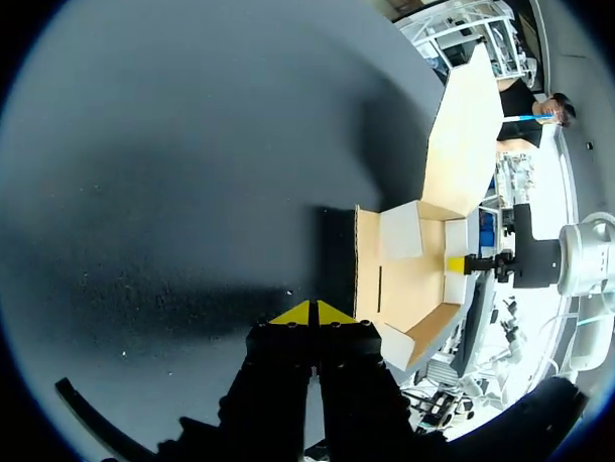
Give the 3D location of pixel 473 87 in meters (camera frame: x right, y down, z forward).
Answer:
(0.137, -0.119, 0.105)

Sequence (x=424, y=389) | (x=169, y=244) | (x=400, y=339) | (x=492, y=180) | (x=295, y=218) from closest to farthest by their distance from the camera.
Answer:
(x=169, y=244), (x=295, y=218), (x=400, y=339), (x=424, y=389), (x=492, y=180)

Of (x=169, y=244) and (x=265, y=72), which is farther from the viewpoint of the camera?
(x=265, y=72)

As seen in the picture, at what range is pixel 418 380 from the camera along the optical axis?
1346 mm

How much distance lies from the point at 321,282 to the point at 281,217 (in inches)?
2.02

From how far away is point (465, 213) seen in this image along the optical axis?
0.774 ft

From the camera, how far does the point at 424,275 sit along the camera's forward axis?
0.766 ft

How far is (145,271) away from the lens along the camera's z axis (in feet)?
0.25

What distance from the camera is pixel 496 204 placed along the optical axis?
9.548 feet

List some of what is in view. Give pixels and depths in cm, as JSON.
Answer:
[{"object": "box", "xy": [409, 280], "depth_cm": 20.8}]

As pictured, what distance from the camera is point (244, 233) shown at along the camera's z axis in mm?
109

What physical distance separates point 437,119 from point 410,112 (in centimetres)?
16.5

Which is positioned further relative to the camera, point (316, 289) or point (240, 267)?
point (316, 289)

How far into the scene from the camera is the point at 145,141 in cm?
7.6

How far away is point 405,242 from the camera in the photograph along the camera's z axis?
0.15m

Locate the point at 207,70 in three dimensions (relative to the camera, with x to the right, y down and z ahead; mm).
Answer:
(-62, -95, 90)

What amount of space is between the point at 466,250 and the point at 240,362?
0.32 m

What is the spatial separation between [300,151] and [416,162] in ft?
0.57
